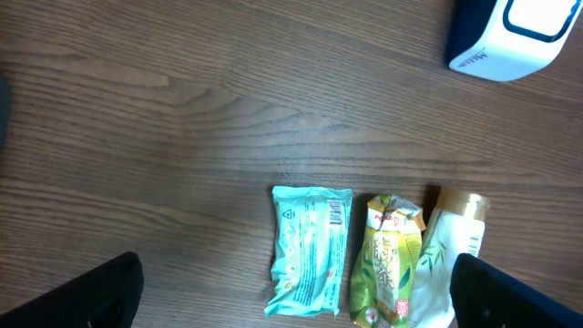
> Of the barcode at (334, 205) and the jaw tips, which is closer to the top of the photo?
The barcode at (334, 205) is closer to the top edge than the jaw tips.
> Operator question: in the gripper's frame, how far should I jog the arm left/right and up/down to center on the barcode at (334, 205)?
Move 4.2 cm to the right and 9.4 cm down.
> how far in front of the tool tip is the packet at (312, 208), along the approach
The packet at (312, 208): 17.0 cm.
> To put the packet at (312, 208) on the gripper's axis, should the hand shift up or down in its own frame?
In the end effector's frame, pointing straight at the packet at (312, 208) requires the gripper to move down.
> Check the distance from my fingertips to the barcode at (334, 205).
Something like 20.5 cm.
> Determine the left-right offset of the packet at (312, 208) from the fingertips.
1.9 cm to the right.
